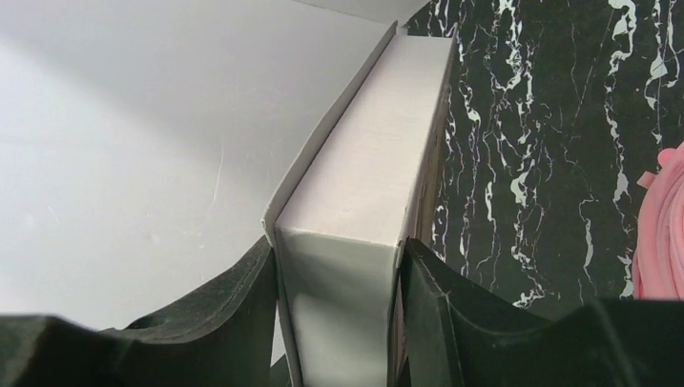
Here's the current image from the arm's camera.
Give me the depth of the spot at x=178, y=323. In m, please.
I'd estimate 0.074 m.
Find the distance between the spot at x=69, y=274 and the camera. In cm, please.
Approximately 58.3 cm.
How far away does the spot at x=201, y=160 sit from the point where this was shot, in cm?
About 66.0 cm from the camera.
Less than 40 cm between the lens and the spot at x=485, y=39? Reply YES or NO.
NO
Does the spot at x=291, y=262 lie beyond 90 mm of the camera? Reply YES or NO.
YES
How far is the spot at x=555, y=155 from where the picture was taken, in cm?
Roughly 45.7 cm from the viewpoint.
